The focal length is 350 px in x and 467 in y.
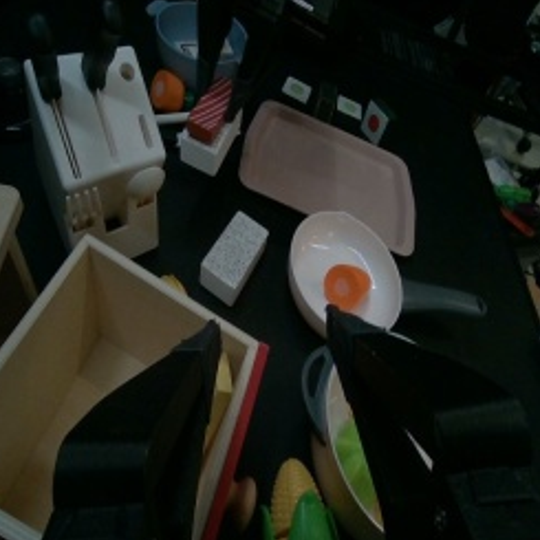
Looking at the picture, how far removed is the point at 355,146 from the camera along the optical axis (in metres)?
0.529

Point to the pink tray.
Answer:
(327, 164)

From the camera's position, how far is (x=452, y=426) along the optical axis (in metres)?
0.072

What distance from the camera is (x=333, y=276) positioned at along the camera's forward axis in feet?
1.145

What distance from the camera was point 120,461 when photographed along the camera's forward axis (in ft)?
0.226

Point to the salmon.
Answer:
(214, 102)

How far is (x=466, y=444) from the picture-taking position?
0.071 meters

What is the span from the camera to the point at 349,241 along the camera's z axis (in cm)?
39.2

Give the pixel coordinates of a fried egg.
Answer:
(344, 267)
